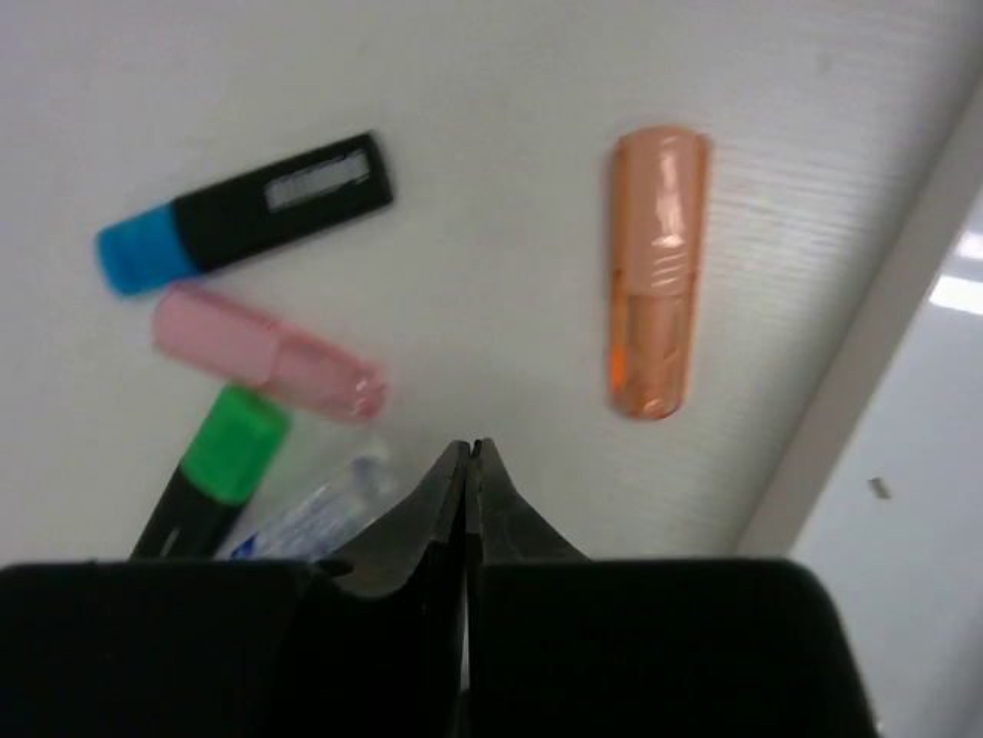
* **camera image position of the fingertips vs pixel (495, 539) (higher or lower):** higher
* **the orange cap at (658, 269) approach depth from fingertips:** 0.054 meters
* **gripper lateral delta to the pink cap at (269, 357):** 0.069 meters left
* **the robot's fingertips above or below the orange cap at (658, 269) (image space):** below
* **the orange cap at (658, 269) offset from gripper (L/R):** 0.053 meters right
